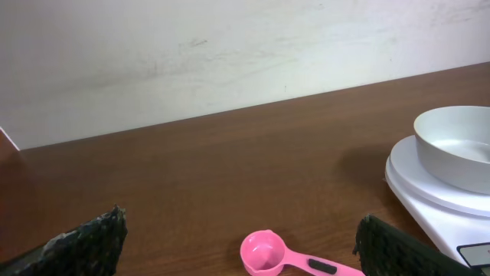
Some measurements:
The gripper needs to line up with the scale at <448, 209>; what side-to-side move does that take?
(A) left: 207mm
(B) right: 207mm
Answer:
B
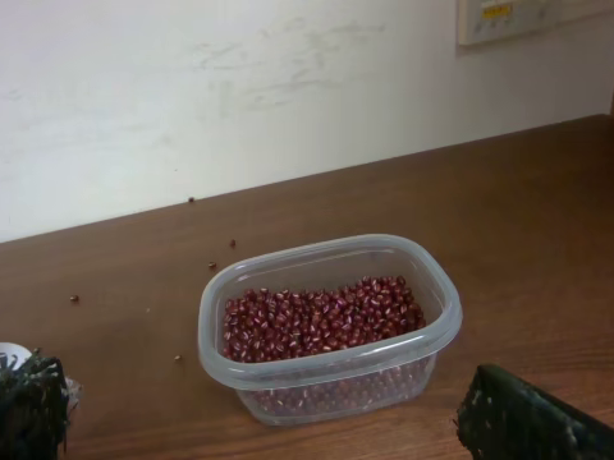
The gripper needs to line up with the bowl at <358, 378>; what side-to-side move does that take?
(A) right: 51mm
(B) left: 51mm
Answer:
A
